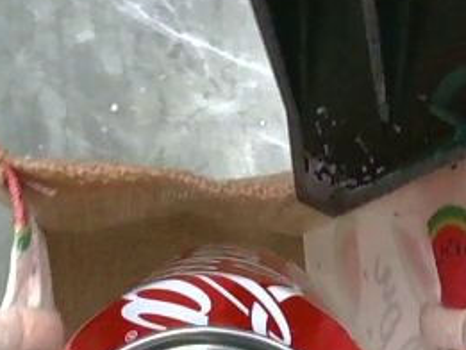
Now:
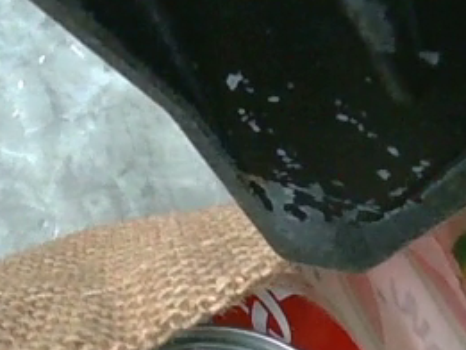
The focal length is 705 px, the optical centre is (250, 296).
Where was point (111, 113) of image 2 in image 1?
[200, 127]
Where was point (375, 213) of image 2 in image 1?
moved
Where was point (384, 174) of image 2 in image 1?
moved
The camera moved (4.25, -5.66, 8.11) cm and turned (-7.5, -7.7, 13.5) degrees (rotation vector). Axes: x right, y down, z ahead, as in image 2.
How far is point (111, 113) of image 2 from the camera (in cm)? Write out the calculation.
In image 1: (200, 127)
Lens distortion: small
Without the rotation = (200, 127) rotated by (7.5, 7.7, -13.5) degrees = (243, 33)
Shift in x = 243 - 111 = 132 px
Pixels from centre = 243 - 250 = -7 px
Depth = (focal length × move right - pixels from centre × move ahead) / shift = (705 × 4.25 - (-7) × 8.11) / 132 = (2996.25 - (-56.77)) / 132 = 3053.02 / 132 = 23.1 cm
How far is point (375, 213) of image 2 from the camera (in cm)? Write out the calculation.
In image 1: it moved, so can't triangulate
Estimated depth ≈ 6.8 cm
